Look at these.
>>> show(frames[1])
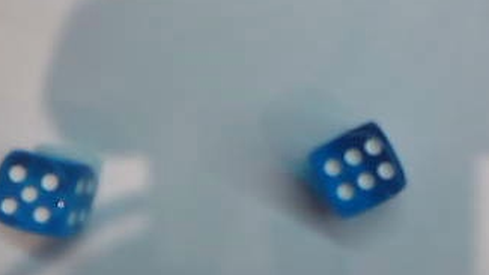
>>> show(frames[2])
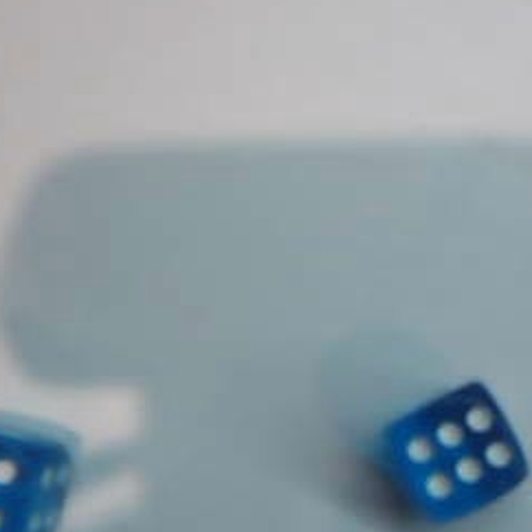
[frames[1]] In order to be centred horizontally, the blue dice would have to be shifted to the left.
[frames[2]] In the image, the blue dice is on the right.
